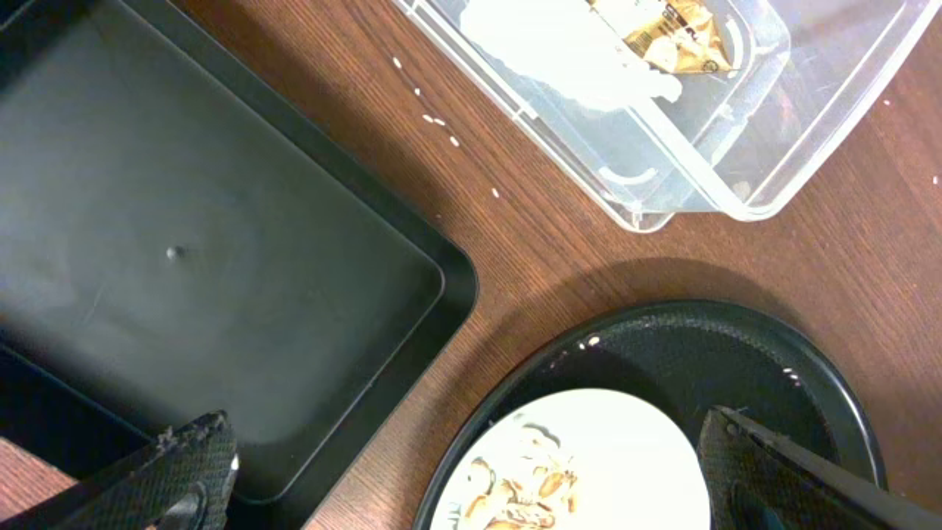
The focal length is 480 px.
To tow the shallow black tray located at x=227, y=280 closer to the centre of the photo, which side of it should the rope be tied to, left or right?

Right.

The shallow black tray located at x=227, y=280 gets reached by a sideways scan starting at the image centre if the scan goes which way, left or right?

Left.

